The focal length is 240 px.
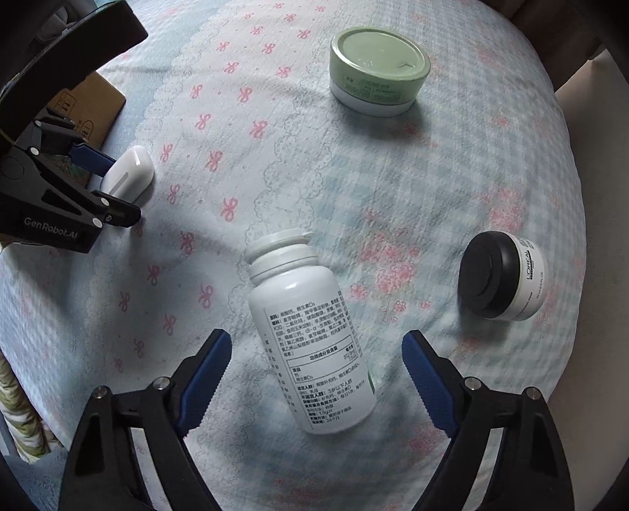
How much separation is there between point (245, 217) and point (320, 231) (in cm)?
4.8

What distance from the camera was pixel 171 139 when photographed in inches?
5.56

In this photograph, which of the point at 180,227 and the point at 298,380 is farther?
the point at 180,227

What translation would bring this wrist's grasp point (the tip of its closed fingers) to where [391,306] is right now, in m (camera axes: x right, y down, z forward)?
(0.046, -0.014, 0.012)

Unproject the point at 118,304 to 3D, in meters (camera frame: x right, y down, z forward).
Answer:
(-0.154, 0.028, 0.142)

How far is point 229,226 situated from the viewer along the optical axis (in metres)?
0.143

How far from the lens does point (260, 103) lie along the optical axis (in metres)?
0.142

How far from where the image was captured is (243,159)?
0.467ft

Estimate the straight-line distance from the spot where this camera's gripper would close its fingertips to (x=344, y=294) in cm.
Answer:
3.0

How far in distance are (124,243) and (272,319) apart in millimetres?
141

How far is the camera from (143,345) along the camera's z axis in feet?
0.465

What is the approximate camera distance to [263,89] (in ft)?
0.461

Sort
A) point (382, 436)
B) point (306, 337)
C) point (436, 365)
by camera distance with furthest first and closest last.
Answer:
point (382, 436), point (306, 337), point (436, 365)

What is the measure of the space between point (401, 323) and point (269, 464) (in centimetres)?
14.4

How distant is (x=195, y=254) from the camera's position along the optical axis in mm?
144

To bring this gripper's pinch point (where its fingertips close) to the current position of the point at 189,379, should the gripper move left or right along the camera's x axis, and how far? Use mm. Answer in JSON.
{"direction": "left", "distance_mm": 45}

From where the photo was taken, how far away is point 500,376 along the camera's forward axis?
139 millimetres

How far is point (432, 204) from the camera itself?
140 mm

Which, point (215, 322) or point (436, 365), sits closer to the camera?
point (436, 365)

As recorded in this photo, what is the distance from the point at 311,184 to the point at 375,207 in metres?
0.042

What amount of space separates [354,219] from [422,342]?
8.0 centimetres

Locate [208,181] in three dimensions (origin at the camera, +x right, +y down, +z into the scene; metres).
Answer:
(-0.071, -0.059, 0.143)

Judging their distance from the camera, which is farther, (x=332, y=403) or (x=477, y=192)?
(x=477, y=192)

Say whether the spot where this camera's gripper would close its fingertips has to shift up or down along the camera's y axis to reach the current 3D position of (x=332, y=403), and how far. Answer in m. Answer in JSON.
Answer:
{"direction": "down", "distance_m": 0.025}

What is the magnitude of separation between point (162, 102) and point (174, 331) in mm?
191

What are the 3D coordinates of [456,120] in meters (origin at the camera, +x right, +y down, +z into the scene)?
(0.110, -0.117, 0.138)

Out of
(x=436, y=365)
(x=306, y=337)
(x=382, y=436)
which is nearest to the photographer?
(x=436, y=365)
